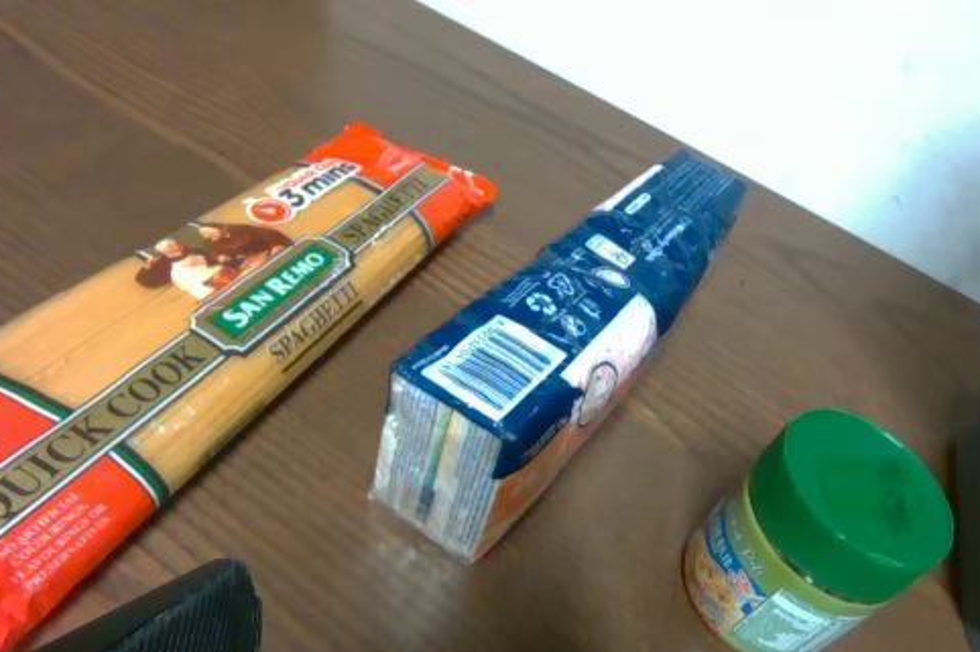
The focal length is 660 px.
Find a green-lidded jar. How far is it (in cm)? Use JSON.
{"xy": [826, 537], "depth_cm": 21.1}
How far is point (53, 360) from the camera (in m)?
0.22
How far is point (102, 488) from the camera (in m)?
0.20
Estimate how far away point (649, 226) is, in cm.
32.8
